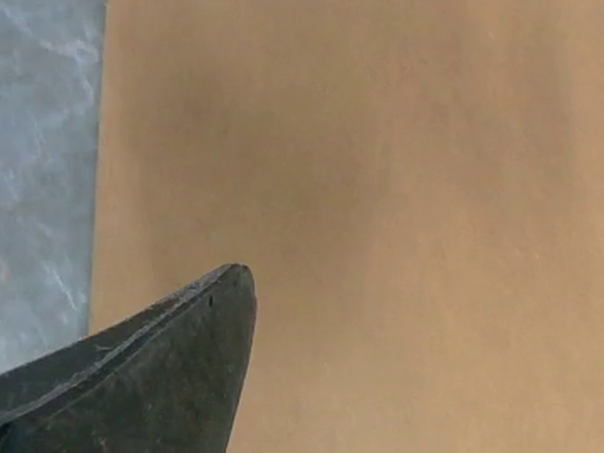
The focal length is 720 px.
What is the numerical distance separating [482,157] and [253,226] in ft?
0.275

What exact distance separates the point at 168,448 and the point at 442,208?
15.9 cm

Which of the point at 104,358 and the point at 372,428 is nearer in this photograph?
the point at 104,358

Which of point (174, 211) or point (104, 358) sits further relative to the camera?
point (174, 211)

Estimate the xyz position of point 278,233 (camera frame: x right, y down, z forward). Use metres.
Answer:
(-0.006, 0.002, 0.242)

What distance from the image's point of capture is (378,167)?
24.7cm

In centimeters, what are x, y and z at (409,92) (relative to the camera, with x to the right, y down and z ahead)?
(3.7, -4.6, 24.8)

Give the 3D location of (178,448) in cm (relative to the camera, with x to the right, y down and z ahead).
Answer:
(-1.8, 3.4, 11.8)

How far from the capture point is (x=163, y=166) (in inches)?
9.23

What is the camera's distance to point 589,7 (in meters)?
0.261

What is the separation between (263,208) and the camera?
24.1 centimetres

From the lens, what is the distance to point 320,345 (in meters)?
0.246

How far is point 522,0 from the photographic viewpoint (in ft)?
0.839

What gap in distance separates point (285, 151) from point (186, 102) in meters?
0.033

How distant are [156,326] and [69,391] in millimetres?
23

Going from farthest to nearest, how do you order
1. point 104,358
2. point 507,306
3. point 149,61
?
1. point 507,306
2. point 149,61
3. point 104,358

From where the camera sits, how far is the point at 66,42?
22.8 cm

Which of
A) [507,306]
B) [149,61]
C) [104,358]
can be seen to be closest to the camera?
[104,358]

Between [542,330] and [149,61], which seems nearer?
[149,61]

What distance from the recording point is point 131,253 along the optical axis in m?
0.234

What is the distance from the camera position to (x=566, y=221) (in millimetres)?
262

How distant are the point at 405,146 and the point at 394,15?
0.045m

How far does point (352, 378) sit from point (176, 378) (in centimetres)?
13.8
